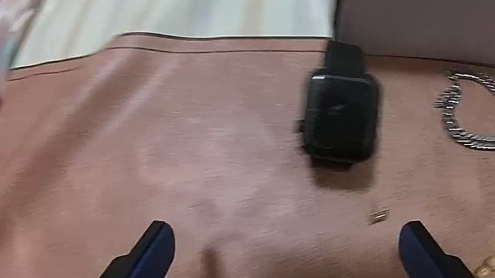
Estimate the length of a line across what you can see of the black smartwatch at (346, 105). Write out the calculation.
True size ≈ 3.2 cm
Edge pixels: (304, 100), (379, 110)
Apparent size = √((379 − 304)² + (110 − 100)²) = 76 px
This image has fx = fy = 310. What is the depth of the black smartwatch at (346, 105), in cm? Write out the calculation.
Distance from the camera = focal length × true size ÷ apparent size = 310 × 3.2 ÷ 76 = 13.1 cm
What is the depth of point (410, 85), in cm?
17.9
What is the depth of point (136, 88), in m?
0.18
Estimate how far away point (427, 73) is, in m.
0.18
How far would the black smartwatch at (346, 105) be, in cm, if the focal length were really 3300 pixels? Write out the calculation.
Distance from the camera = focal length × true size ÷ apparent size = 3300 × 3.2 ÷ 76 = 138.9 cm
